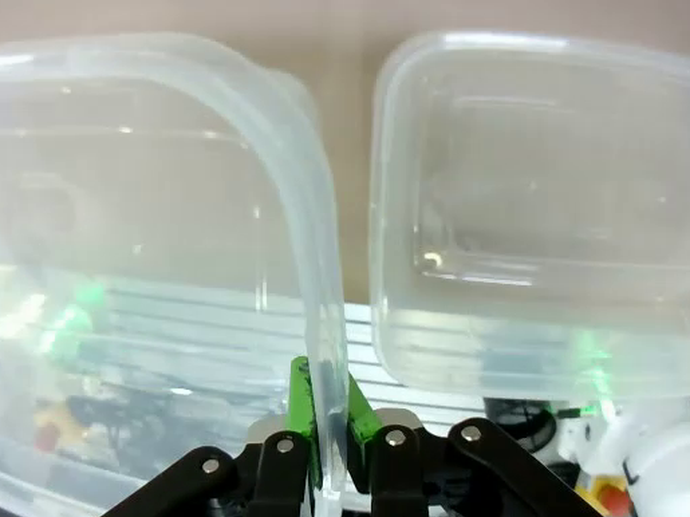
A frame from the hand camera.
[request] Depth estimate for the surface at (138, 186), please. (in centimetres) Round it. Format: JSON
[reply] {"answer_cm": 31}
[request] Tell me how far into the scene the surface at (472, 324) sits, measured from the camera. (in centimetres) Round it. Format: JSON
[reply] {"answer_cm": 38}
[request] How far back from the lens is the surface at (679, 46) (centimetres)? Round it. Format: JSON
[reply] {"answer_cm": 27}
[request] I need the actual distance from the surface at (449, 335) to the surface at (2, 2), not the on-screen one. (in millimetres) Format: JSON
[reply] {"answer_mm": 466}
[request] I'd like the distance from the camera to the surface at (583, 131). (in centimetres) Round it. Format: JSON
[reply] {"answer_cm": 30}
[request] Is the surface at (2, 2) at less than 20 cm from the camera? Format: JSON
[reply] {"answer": false}
